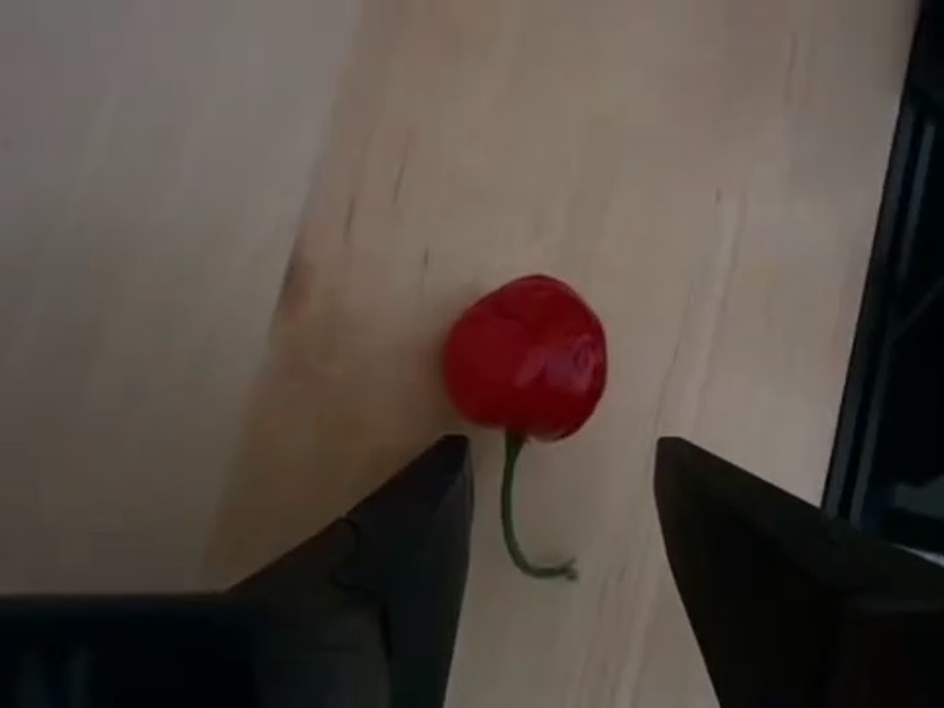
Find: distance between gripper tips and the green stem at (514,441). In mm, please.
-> 10 millimetres
